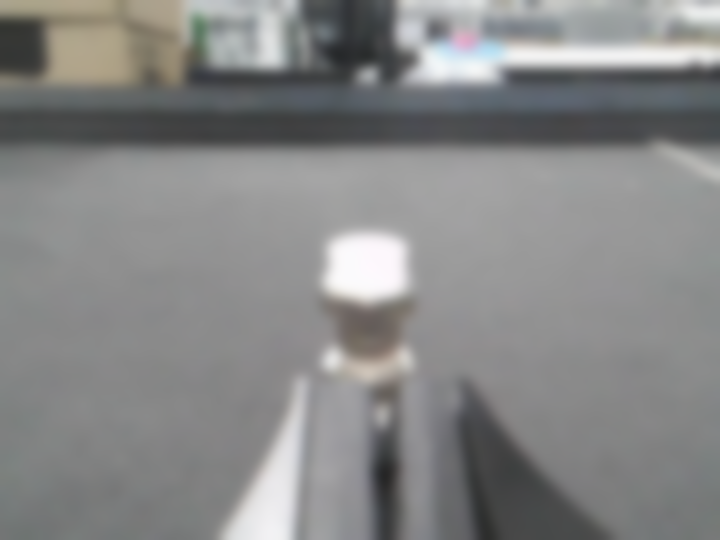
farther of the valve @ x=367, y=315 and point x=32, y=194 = point x=32, y=194
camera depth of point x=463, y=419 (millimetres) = 100
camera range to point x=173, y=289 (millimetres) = 532
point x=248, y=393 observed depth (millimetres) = 403
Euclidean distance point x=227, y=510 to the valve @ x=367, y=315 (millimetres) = 112
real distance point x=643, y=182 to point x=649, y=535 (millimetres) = 548
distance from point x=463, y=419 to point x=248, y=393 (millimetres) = 318
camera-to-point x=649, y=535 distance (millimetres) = 297
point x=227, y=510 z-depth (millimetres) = 321
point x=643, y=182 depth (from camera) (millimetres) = 762
